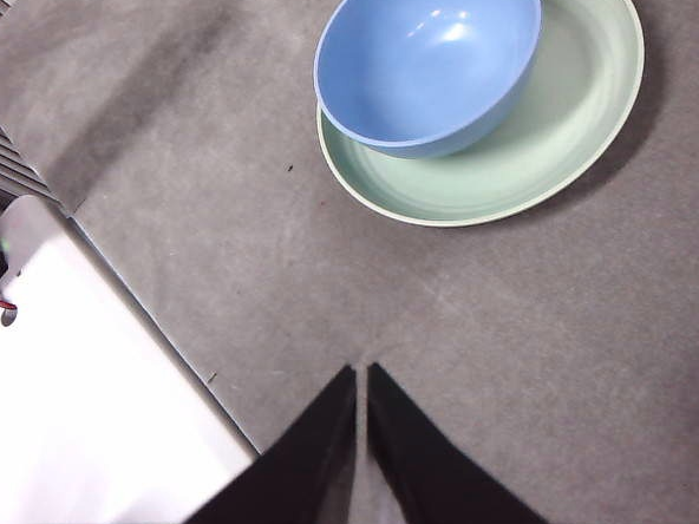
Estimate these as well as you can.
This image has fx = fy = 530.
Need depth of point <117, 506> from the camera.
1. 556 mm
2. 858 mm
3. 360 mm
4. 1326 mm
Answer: 3
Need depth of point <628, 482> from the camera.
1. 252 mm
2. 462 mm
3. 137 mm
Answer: 1
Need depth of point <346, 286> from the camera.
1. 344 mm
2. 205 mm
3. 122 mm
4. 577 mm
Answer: 1
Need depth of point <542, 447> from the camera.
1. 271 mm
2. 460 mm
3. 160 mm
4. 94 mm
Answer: 1
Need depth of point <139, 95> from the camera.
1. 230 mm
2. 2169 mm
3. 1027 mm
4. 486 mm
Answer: 4
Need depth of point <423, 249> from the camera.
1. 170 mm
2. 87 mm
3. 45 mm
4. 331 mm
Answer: 4
